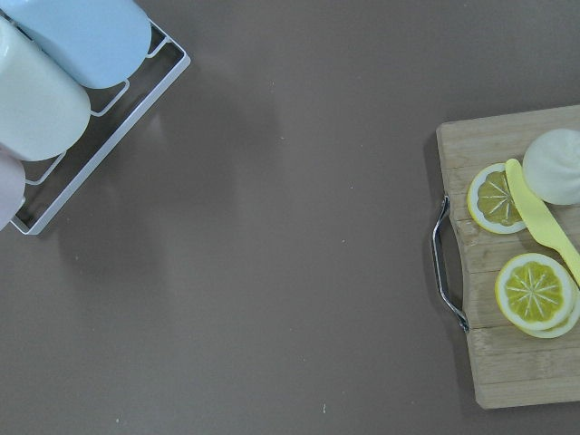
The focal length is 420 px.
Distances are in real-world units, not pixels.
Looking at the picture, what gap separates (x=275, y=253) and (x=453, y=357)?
0.574 ft

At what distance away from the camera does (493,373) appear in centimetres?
33.7

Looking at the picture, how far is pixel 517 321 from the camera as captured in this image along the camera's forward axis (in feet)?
1.059

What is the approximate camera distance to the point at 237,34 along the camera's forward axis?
0.398 meters

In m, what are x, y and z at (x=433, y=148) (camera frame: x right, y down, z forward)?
(0.127, -0.064, 0.373)

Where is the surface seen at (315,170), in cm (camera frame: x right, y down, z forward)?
(2.3, -4.4, 38.1)

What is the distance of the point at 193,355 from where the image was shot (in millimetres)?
376

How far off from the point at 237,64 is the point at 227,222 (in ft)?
0.488

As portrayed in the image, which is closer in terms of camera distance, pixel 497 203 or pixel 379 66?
pixel 497 203

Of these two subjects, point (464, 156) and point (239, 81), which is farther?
point (239, 81)

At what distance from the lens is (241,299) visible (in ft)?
1.235

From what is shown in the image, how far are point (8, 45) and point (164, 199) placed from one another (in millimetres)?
173

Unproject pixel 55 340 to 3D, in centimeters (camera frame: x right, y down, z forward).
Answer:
(-21.7, 11.1, 38.9)

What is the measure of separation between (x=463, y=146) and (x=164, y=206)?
26.9 cm

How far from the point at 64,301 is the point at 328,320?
0.244 metres

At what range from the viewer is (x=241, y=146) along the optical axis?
38.9cm

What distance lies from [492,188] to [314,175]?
14.9cm

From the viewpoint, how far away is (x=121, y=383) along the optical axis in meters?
0.379

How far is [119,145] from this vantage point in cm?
40.0

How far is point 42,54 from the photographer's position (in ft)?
0.910
